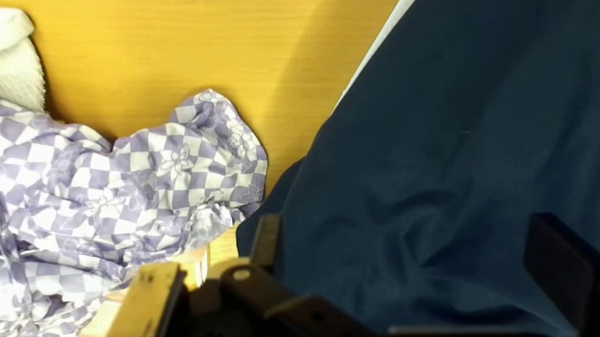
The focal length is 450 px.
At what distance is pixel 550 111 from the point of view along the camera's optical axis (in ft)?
0.730

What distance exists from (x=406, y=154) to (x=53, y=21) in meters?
0.302

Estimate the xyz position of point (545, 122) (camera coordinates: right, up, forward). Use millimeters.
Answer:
(126, 24, 224)

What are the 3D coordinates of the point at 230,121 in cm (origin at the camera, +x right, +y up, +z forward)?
(-5.9, 4.0, 39.0)

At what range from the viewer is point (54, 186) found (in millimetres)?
343

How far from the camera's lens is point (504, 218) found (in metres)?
0.237

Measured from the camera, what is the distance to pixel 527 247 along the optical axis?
0.157 metres

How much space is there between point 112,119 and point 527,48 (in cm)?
32.8

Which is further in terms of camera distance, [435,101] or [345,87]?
[345,87]

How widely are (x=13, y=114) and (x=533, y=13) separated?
339 millimetres

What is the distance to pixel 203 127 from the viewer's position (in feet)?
1.289

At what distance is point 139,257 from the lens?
375 mm

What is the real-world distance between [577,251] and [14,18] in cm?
40.1

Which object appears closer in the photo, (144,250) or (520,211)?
(520,211)

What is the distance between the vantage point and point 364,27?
36.4 cm

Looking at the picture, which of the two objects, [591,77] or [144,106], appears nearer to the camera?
[591,77]

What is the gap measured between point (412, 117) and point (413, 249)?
0.245 ft

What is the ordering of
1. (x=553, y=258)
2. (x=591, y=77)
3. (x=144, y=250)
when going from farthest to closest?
(x=144, y=250) → (x=591, y=77) → (x=553, y=258)

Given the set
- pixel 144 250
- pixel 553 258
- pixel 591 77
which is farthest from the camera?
pixel 144 250

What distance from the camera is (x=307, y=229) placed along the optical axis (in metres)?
0.265

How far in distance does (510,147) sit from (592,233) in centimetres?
6.2

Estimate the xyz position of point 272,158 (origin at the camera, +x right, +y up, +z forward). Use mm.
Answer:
(-25, 9, 409)

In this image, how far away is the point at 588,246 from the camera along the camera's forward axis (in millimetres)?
132
